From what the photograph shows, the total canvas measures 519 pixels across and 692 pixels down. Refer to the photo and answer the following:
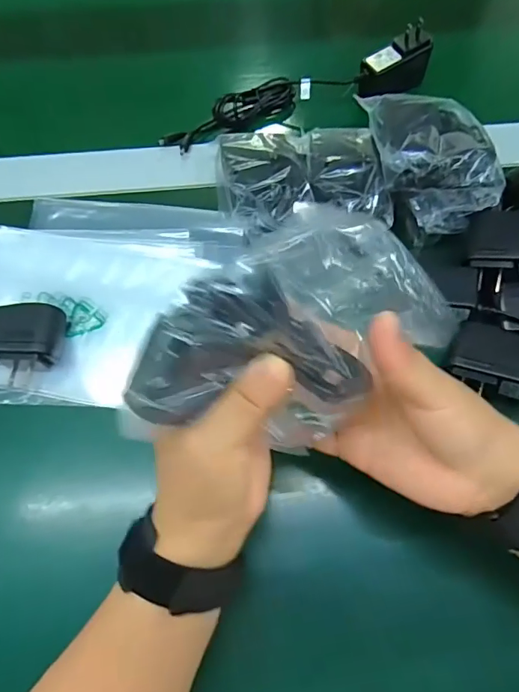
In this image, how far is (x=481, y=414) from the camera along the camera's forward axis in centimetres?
22.5

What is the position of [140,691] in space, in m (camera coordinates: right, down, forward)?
(-0.063, 0.184, 0.248)

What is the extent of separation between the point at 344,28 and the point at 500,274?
1.261m

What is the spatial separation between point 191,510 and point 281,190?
0.847 ft

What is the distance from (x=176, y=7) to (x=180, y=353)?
156.0 centimetres

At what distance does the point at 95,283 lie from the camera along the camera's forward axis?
15.18 inches

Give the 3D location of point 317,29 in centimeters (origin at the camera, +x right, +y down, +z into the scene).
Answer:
(16.5, -89.2, 131.1)

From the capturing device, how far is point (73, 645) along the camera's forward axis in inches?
9.47

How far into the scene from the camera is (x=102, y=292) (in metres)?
0.381

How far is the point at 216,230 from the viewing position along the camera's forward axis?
39.7 cm

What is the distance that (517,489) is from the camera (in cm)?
22.5

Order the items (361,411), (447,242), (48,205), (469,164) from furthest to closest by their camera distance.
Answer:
(48,205), (447,242), (469,164), (361,411)

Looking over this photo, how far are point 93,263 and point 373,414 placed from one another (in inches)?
10.56

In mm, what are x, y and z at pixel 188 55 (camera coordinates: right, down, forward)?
(-224, -913, 1464)

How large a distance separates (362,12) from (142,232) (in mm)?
1222

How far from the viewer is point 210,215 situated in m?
0.403

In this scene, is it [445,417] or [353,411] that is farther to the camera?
[353,411]

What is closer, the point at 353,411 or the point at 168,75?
the point at 353,411

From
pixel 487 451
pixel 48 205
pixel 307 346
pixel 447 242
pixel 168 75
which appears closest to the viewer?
pixel 307 346

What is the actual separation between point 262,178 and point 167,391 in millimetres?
247

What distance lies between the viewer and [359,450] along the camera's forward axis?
0.859 feet

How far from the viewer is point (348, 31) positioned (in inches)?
50.95

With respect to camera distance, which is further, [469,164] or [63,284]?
[63,284]
